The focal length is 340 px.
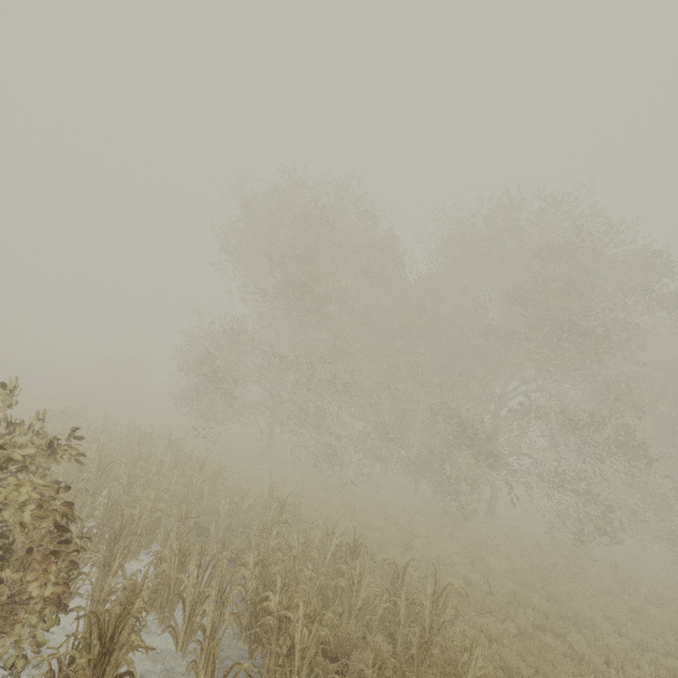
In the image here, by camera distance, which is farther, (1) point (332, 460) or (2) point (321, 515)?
(1) point (332, 460)

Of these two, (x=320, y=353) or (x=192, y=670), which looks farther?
(x=320, y=353)

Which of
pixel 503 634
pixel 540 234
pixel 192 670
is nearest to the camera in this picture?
pixel 192 670

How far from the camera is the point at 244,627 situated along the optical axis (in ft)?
21.2

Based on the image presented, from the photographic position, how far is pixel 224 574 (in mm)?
5809

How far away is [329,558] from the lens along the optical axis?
8.99 metres

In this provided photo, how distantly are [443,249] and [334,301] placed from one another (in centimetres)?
822

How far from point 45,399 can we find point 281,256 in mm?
19923

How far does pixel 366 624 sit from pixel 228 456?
13.2 metres

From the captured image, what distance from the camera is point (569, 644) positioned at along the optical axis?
8500 mm

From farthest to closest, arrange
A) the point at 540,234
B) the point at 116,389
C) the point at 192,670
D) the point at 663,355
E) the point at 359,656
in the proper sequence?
the point at 116,389 > the point at 663,355 > the point at 540,234 > the point at 359,656 > the point at 192,670

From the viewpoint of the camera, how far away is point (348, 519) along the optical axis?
13.6 m

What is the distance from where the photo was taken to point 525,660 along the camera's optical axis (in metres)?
7.08

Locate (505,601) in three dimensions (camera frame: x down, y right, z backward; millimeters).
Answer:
(7577, 4822, -9797)

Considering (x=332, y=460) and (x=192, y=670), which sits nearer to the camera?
(x=192, y=670)

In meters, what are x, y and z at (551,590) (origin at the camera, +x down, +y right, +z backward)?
(8.29, 6.99, -11.16)

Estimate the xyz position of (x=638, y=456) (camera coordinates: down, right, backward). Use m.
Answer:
(3.85, 9.84, -11.15)

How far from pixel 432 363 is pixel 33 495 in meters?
18.6

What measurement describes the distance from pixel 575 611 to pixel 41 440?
14.6 metres

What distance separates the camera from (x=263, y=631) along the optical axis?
600cm

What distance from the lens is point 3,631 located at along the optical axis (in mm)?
4887

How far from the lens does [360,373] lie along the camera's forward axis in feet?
65.1
